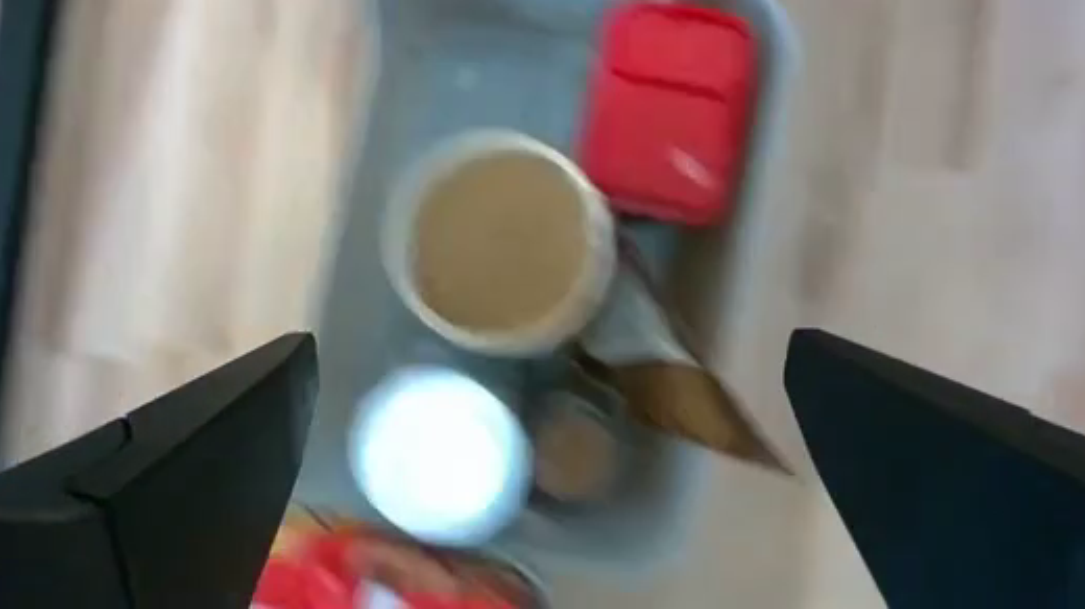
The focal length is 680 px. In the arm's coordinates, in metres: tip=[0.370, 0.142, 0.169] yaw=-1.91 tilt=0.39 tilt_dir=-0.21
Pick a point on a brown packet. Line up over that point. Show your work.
Brown packet: pixel (679, 395)
Spot straight below the gripper: (545, 322)
Offset right in the image ≈ 0.040 m
Offset up in the image ≈ -0.024 m
Image right, in the arm's axes = (cos(yaw), sin(yaw)) = (cos(-1.91), sin(-1.91)) = (-0.333, -0.943)
Image up, in the arm's axes = (-sin(yaw), cos(yaw)) = (0.943, -0.333)
Move = offset right × image right + offset up × image up = 0.040 × (-0.333, -0.943) + (-0.024) × (0.943, -0.333) = (-0.036, -0.030) m
Goal = tip + move = (0.370, 0.142) + (-0.036, -0.030) = (0.334, 0.112) m
Length of the move = √((-0.036)² + (-0.030)²) = 0.047 m
Lined up already (within 0.02 m)? 0.047 ≥ 0.02, so no
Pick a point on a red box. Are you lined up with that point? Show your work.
Red box: pixel (664, 105)
Spot straight below the gripper: (545, 322)
Offset right in the image ≈ 0.037 m
Offset up in the image ≈ 0.064 m
Image right, in the arm's axes = (cos(yaw), sin(yaw)) = (cos(-1.91), sin(-1.91)) = (-0.333, -0.943)
Image up, in the arm's axes = (-sin(yaw), cos(yaw)) = (0.943, -0.333)
Move = offset right × image right + offset up × image up = 0.037 × (-0.333, -0.943) + 0.064 × (0.943, -0.333) = (0.048, -0.056) m
Goal = tip + move = (0.370, 0.142) + (0.048, -0.056) = (0.418, 0.086) m
Length of the move = √(0.048² + (-0.056)²) = 0.074 m
Lined up (within 0.02 m)? 0.074 ≥ 0.02, so no
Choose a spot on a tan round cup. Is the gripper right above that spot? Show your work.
Tan round cup: pixel (499, 249)
Spot straight below the gripper: (545, 322)
Offset right in the image ≈ -0.012 m
Offset up in the image ≈ 0.019 m
Image right, in the arm's axes = (cos(yaw), sin(yaw)) = (cos(-1.91), sin(-1.91)) = (-0.333, -0.943)
Image up, in the arm's axes = (-sin(yaw), cos(yaw)) = (0.943, -0.333)
Move = offset right × image right + offset up × image up = -0.012 × (-0.333, -0.943) + 0.019 × (0.943, -0.333) = (0.022, 0.005) m
Goal = tip + move = (0.370, 0.142) + (0.022, 0.005) = (0.392, 0.147) m
Length of the move = √(0.022² + 0.005²) = 0.023 m
Lined up (within 0.02 m)? 0.023 ≥ 0.02, so no
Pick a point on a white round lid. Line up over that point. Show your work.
White round lid: pixel (432, 453)
Spot straight below the gripper: (545, 322)
Offset right in the image ≈ -0.030 m
Offset up in the image ≈ -0.035 m
Image right, in the arm's axes = (cos(yaw), sin(yaw)) = (cos(-1.91), sin(-1.91)) = (-0.333, -0.943)
Image up, in the arm's axes = (-sin(yaw), cos(yaw)) = (0.943, -0.333)
Move = offset right × image right + offset up × image up = -0.030 × (-0.333, -0.943) + (-0.035) × (0.943, -0.333) = (-0.023, 0.040) m
Goal = tip + move = (0.370, 0.142) + (-0.023, 0.040) = (0.347, 0.182) m
Length of the move = √((-0.023)² + 0.040²) = 0.046 m
Lined up already (within 0.02 m)? 0.046 ≥ 0.02, so no
